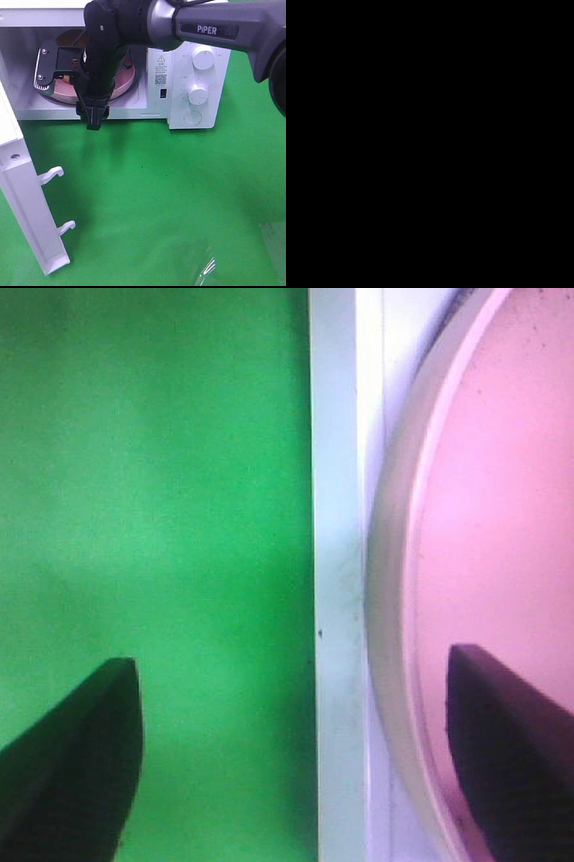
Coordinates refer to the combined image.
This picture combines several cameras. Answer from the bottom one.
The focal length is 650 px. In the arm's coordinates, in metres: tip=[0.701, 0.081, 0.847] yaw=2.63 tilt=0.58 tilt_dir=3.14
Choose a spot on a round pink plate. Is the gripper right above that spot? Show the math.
Round pink plate: at (508, 498)
Going straight down, the gripper lands at: (131, 601)
Offset right in the image ≈ 0.093 m
Offset up in the image ≈ 0.032 m
Image right, in the arm's axes = (cos(yaw), sin(yaw)) = (cos(2.63), sin(2.63)) = (-0.872, 0.490)
Image up, in the arm's axes = (-sin(yaw), cos(yaw)) = (-0.490, -0.872)
Move = offset right × image right + offset up × image up = 0.093 × (-0.872, 0.490) + 0.032 × (-0.490, -0.872) = (-0.097, 0.018) m
New position = tip + move = (0.701, 0.081) + (-0.097, 0.018) = (0.604, 0.099) m
Distance to move = √((-0.097)² + 0.018²) = 0.099 m
Lined up (within 0.02 m)? 0.099 ≥ 0.02, so no
